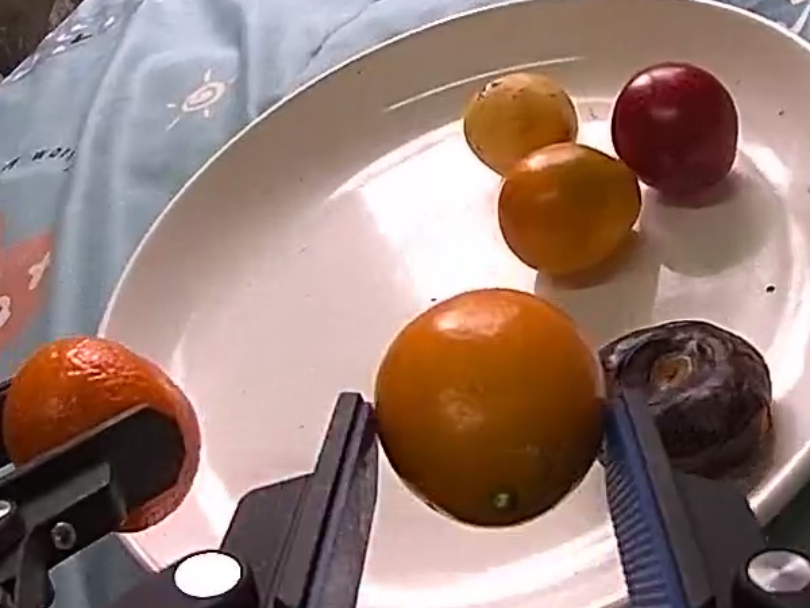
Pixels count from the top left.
Suppose someone exchanges the positions of the dark wrinkled fruit at (693, 395) and the yellow fruit at (517, 118); where would the dark wrinkled fruit at (693, 395) sit relative to the yellow fruit at (517, 118) in the photo, right or left?
left
Cropping in from just one edge, from which edge, top or bottom, would the red plum-like fruit at (675, 131) survive longer than the smoother orange at (490, 404)?
bottom
If the wrist camera were rolled a full turn about its viewing axis before the shot, which side of the red plum-like fruit at (675, 131) would the yellow fruit at (517, 118) appear on, left or right?
left
Poking the smoother orange at (490, 404) so it drifts toward the dark wrinkled fruit at (693, 395): right or left side, as the camera sees it?
left
If the two vertical halves of the frame changed places, would the small orange fruit at (567, 206) be found to the left of the centre line?
yes
Which way should the camera pan to bring the red plum-like fruit at (675, 131) to the centre of the view, left or right?
right
